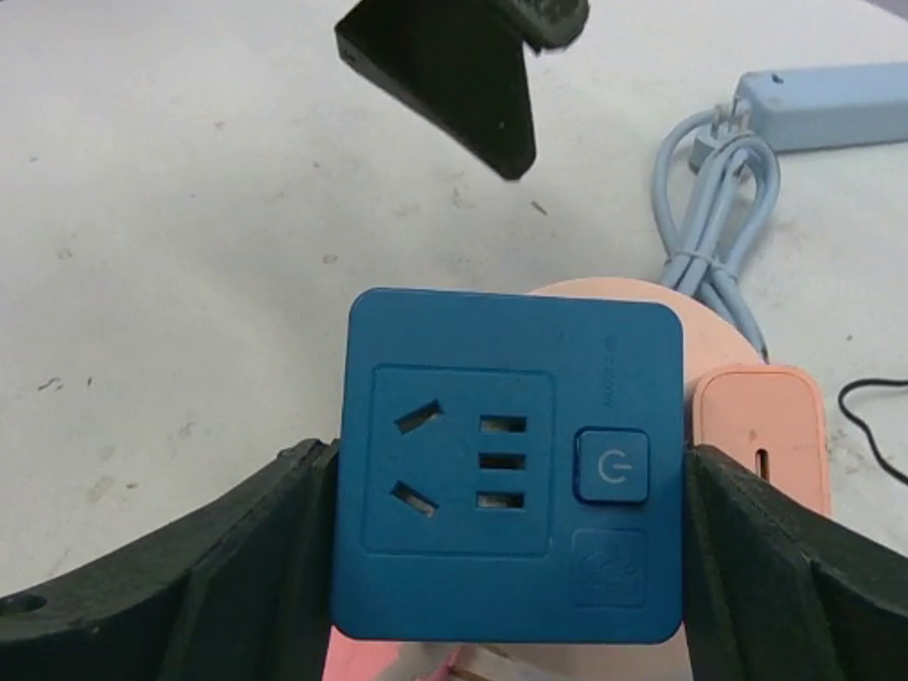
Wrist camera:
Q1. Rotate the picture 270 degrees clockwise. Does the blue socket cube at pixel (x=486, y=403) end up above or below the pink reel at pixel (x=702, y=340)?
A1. below

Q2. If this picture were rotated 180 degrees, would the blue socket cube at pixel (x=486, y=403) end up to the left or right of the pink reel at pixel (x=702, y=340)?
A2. right

